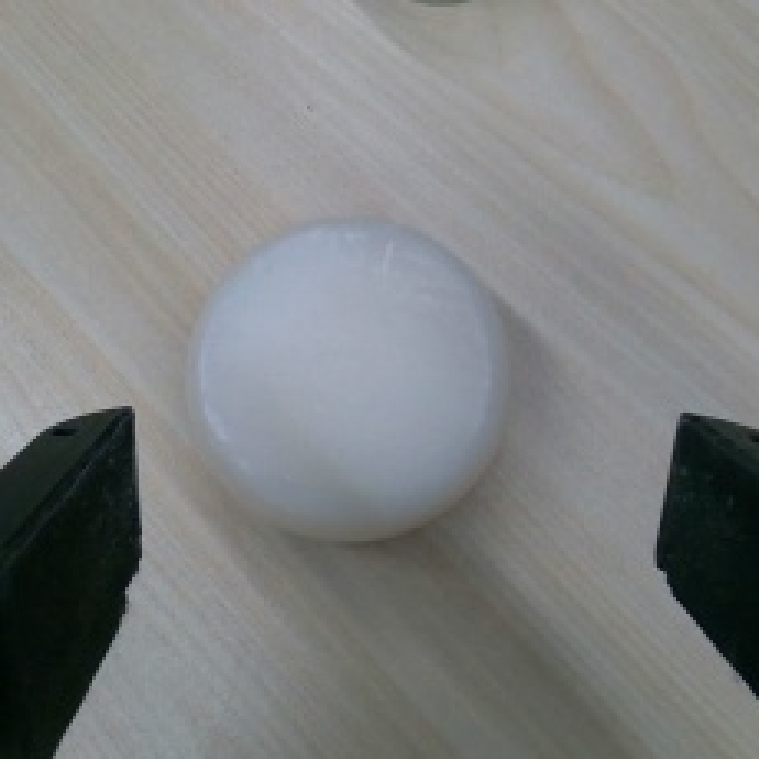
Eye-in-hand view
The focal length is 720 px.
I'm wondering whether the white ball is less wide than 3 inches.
Yes.

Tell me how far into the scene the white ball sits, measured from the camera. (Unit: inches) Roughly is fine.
5 inches.

